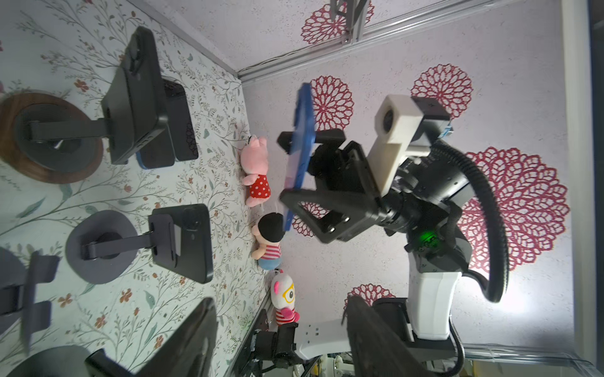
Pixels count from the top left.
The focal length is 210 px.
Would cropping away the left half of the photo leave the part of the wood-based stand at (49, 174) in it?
no
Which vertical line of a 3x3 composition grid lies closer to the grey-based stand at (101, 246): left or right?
left
